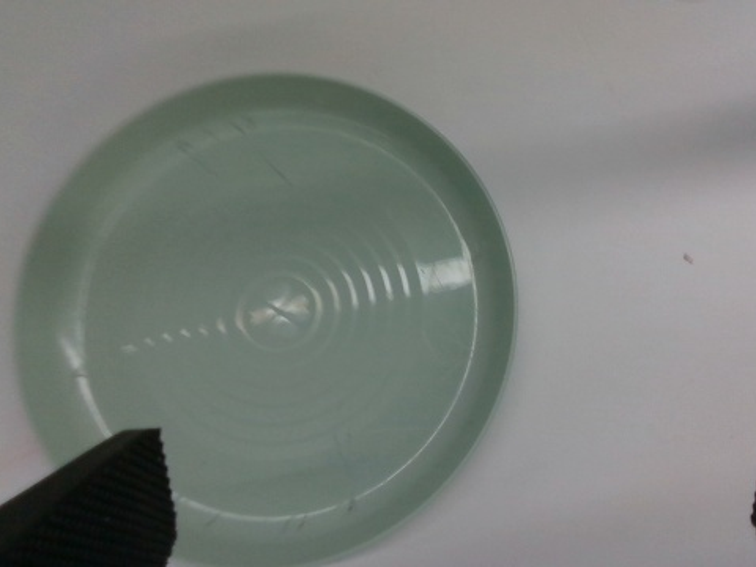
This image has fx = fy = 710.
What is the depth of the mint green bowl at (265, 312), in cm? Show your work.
Real size ≈ 18.1 cm
Opposite edges: (81, 167), (460, 462)
Size in pixels = √((460 - 81)² + (462 - 167)²) = 480 px
Distance from the camera = focal length · real size / size in pixels = 710 · 18.1 / 480 = 26.8 cm
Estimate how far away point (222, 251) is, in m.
0.27
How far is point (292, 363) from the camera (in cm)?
26.5
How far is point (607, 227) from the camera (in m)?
0.27
